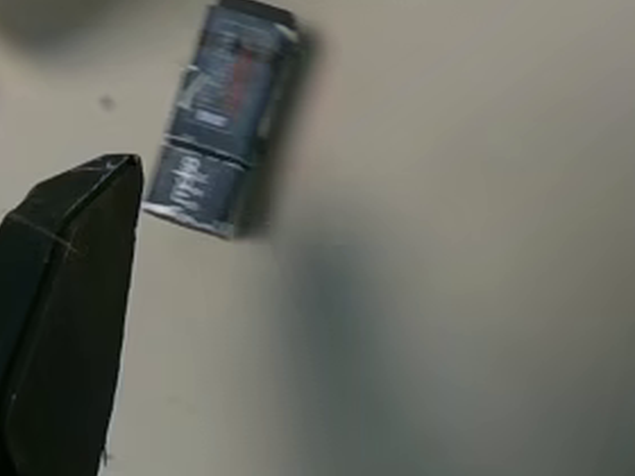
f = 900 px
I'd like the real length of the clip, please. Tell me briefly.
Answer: 4.3 centimetres.
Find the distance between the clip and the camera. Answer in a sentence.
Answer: The camera is 16.5 centimetres from the clip.
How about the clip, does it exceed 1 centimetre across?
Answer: Yes
